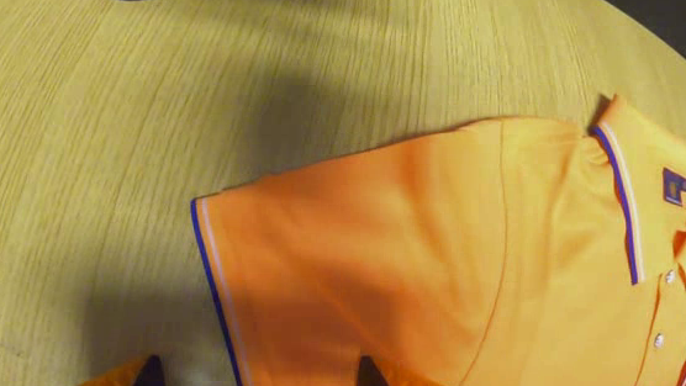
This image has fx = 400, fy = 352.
deeper object, point <422, 16> vs point <204, 111>: point <422, 16>
viewer distance to point <211, 312>: 13.8 centimeters
point <395, 74> range from camera: 17.6 centimeters
point <449, 158> depth (from camera): 16.9 centimeters
